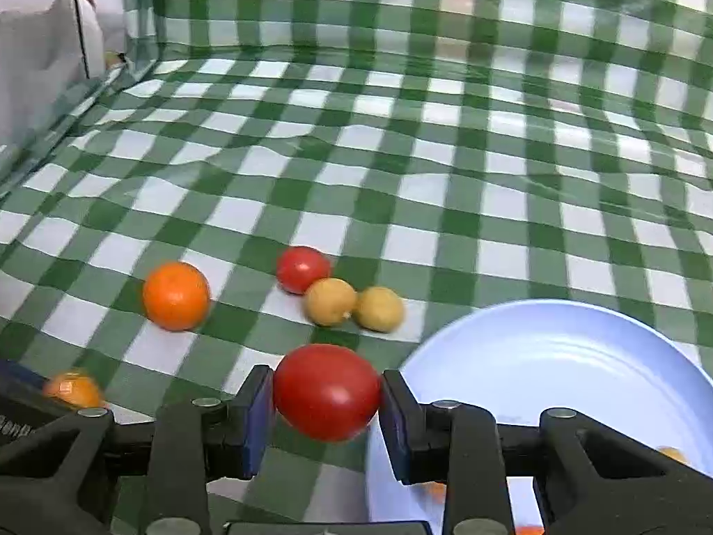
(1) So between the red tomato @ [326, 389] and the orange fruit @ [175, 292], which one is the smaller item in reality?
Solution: the red tomato
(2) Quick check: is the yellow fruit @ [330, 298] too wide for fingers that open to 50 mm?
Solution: no
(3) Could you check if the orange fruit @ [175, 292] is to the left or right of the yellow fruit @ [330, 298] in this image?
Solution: left
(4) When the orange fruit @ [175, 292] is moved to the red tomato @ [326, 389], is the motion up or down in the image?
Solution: down
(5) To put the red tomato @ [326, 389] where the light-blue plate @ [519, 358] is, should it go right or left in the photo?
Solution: right
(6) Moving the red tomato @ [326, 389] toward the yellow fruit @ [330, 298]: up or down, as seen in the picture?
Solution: up
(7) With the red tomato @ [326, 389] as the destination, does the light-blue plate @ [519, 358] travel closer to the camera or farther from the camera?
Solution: closer
